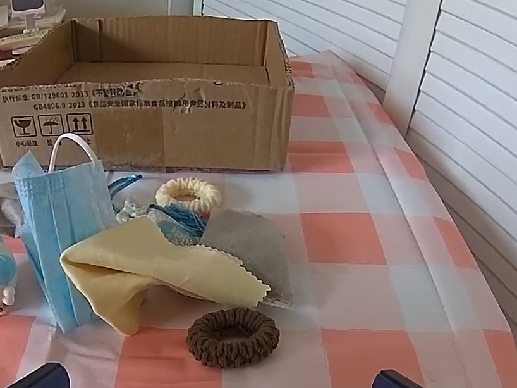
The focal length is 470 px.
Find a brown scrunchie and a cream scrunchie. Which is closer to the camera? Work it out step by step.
Brown scrunchie: at (239, 337), depth ~ 25.5 cm
Cream scrunchie: at (205, 197), depth ~ 35.1 cm
Depths: 25.5 < 35.1
Answer: brown scrunchie
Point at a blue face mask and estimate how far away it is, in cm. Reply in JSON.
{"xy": [67, 206], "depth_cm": 23.4}
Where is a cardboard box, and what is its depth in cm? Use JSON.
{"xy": [159, 91], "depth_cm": 33.3}
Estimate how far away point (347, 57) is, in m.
0.639
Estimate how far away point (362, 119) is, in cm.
47.6
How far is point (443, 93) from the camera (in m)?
0.454
